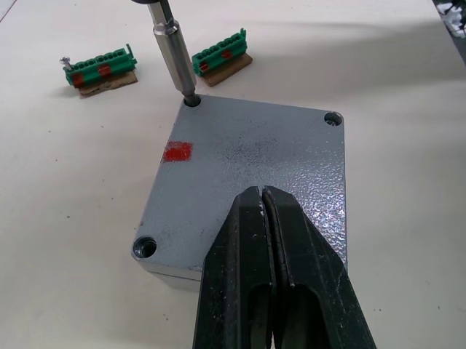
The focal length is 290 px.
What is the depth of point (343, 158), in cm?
11.3
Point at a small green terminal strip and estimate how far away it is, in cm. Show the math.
Pixel: (234, 46)
Endpoints: (216, 44), (226, 62)
Size in the image = sqrt((226 - 216)^2 + (62 - 44)^2) = 21 px
Actual size: about 1.5 cm
Distance from the camera = focal length * actual size / size in the image = 290 * 1.5 / 21 = 20.7 cm
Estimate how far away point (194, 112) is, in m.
0.124
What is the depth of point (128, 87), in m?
0.207
